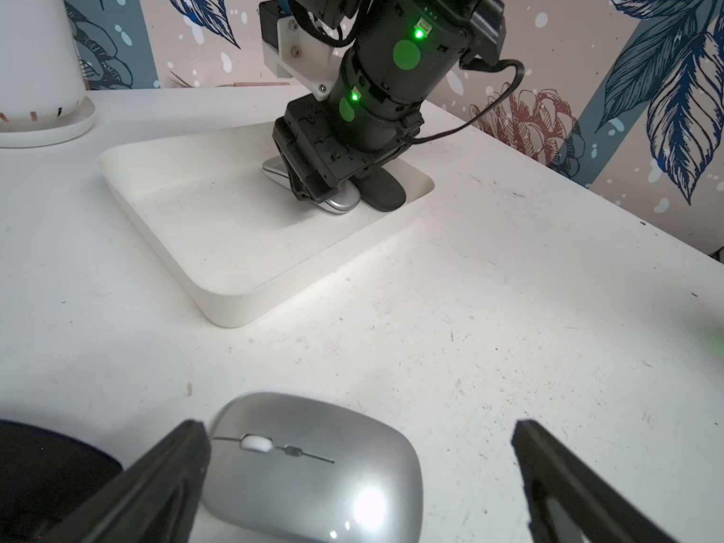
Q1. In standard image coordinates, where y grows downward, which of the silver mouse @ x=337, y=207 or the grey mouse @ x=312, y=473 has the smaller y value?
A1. The silver mouse.

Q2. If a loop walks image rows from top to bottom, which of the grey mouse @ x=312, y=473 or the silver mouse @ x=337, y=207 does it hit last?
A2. The grey mouse.

